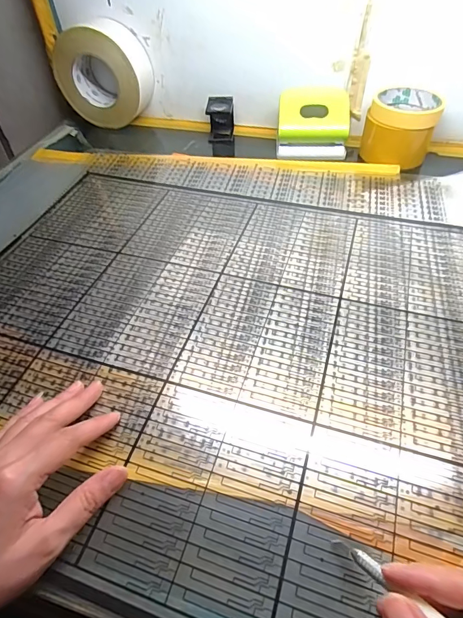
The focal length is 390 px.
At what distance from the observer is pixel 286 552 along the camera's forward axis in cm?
24.2

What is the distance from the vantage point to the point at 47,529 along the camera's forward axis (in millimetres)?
235

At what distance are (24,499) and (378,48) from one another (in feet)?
2.109

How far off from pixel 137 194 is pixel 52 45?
32.5 centimetres

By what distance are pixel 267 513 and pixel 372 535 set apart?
0.215 ft

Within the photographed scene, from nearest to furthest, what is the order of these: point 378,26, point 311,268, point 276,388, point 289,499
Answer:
1. point 289,499
2. point 276,388
3. point 311,268
4. point 378,26

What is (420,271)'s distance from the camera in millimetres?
403

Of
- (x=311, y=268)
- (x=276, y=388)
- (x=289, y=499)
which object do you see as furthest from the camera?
(x=311, y=268)

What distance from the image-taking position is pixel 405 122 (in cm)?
53.0

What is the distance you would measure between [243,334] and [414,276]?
188 mm

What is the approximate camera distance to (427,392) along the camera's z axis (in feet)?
1.012

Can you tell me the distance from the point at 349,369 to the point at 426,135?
1.276 feet

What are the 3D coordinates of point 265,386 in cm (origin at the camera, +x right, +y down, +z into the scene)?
(2.8, 6.3, 31.8)

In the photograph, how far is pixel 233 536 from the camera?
0.249 meters

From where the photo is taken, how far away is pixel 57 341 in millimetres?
359

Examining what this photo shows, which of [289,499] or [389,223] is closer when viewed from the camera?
[289,499]

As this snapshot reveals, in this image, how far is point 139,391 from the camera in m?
0.321

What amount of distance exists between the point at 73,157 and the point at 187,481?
0.532 metres

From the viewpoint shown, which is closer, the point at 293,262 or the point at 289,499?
the point at 289,499

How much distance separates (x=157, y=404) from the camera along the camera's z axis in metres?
0.311

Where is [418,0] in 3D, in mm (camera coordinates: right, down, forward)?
(237, -390, 499)

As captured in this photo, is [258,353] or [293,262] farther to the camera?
[293,262]

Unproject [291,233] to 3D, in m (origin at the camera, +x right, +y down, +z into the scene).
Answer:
(0.069, -0.087, 0.455)
